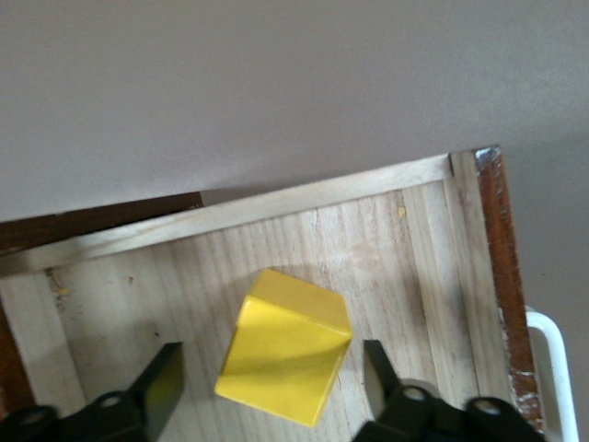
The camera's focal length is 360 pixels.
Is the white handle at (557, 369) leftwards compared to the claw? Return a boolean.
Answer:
False
